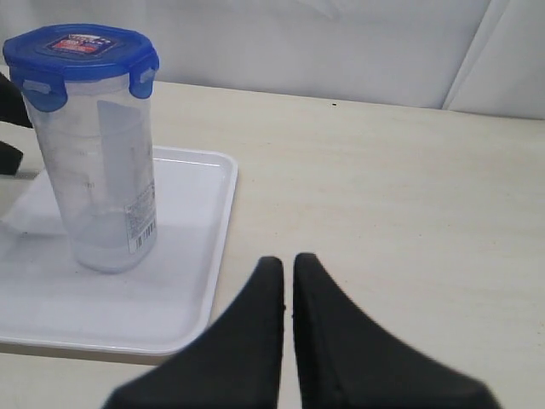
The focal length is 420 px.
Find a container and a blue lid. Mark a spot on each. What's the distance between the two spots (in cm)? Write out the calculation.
Container: at (83, 77), depth: about 23.2 cm
Blue lid: at (49, 55), depth: about 23.6 cm
Difference in the image plane: about 2.4 cm
Depth difference = 23.6 - 23.2 = 0.4 cm
Straight-line distance = sqrt(difference in the image plane^2 + depth difference^2) = sqrt(2.4^2 + 0.4^2) = 2.4 cm
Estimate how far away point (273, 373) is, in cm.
6.1
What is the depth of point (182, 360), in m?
0.07
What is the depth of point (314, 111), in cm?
64.2
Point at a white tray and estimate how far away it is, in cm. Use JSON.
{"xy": [148, 310], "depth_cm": 32.5}
